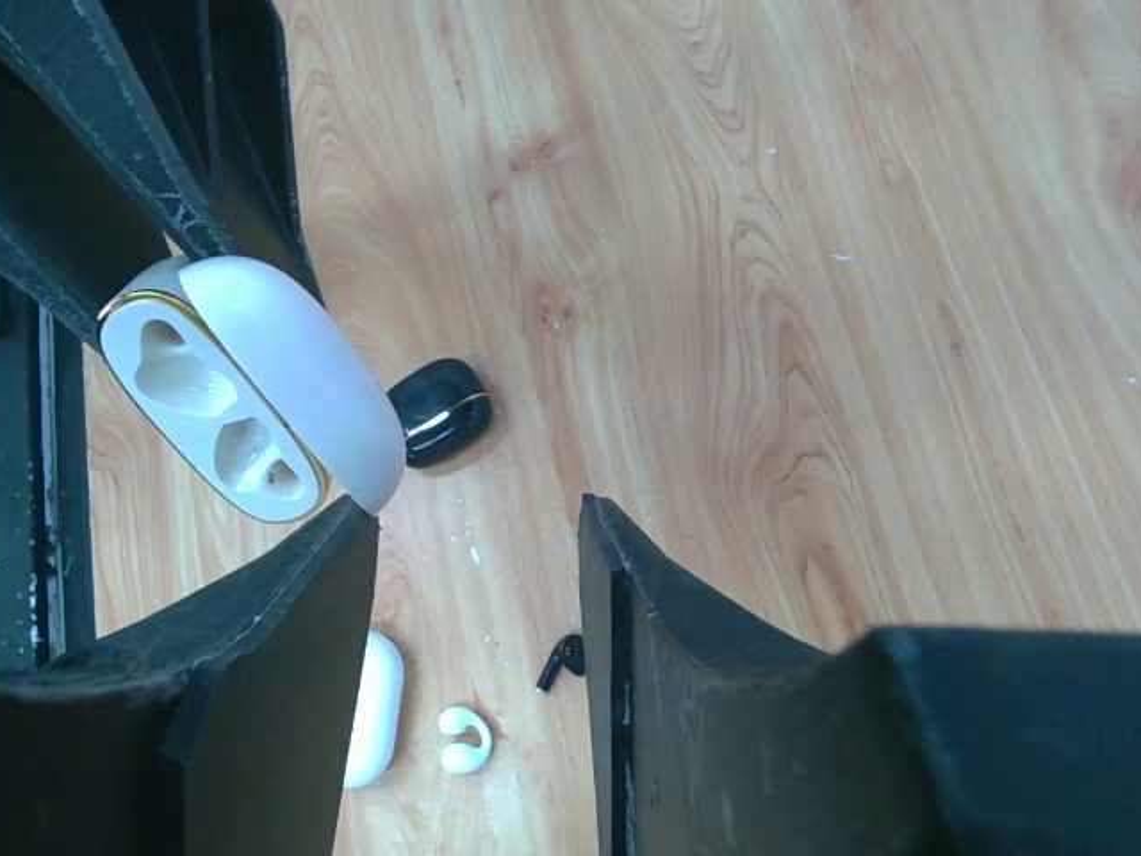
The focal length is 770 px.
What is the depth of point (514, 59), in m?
0.42
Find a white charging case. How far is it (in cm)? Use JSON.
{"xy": [238, 366], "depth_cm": 12.7}
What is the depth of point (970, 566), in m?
0.31
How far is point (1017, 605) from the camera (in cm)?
30.5
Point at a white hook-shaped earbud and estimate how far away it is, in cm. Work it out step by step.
Position in the image: (462, 757)
Edge pixels: (464, 708), (467, 772)
Span in pixels = √((467 - 464)² + (772 - 708)²) = 64 px
Physical span ≈ 2.6 cm
Depth = focal length × physical span / span in pixels = 770 × 2.6 / 64 = 31.3 cm
